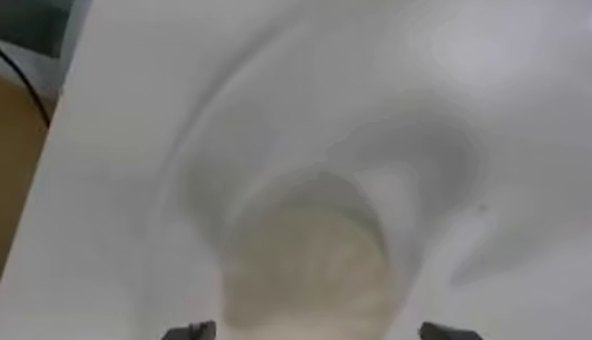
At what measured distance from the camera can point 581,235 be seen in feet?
0.835

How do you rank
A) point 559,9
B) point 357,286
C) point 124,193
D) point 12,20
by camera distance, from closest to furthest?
point 357,286, point 559,9, point 124,193, point 12,20

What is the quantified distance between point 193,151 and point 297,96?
2.15 inches

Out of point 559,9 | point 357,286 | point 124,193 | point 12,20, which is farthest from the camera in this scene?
point 12,20

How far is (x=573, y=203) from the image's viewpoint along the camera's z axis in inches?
10.06

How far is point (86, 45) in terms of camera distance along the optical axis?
28.7cm

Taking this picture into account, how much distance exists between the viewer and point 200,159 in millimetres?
256

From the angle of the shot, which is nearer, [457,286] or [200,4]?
[457,286]

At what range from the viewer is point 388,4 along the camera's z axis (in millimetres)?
252

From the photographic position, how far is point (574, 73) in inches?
9.91

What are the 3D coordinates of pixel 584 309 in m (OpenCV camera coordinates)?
(0.136, 0.065, 0.252)

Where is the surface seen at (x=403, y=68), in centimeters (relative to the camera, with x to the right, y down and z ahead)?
(5.0, -4.7, 25.9)

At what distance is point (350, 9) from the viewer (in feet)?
0.828

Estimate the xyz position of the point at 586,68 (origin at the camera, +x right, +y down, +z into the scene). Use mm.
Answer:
(132, -46, 250)

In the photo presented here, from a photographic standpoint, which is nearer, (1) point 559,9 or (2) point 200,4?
(1) point 559,9

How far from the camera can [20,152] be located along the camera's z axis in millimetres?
1060

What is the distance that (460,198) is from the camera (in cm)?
26.0

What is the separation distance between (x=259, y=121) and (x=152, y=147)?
0.061m

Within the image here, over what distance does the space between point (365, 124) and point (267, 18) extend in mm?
74

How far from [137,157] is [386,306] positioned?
0.473ft

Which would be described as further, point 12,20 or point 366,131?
point 12,20

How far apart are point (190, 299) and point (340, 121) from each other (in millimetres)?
112

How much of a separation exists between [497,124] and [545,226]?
0.053m
